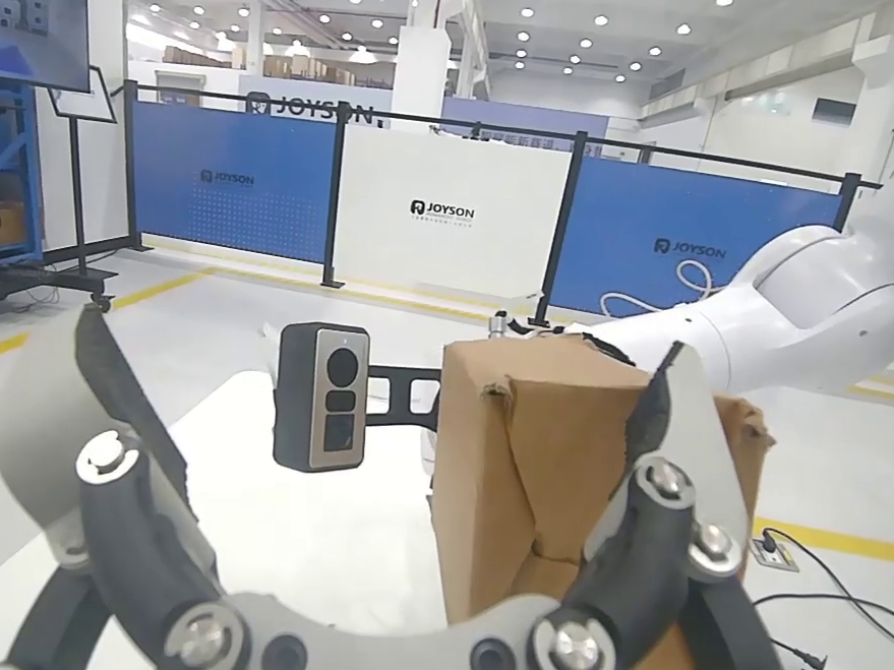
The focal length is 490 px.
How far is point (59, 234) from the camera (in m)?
2.884
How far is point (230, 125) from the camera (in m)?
3.100
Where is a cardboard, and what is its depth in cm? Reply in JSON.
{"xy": [530, 416], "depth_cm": 13.1}
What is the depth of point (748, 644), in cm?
6.6
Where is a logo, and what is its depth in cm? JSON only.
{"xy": [661, 244], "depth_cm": 272.6}
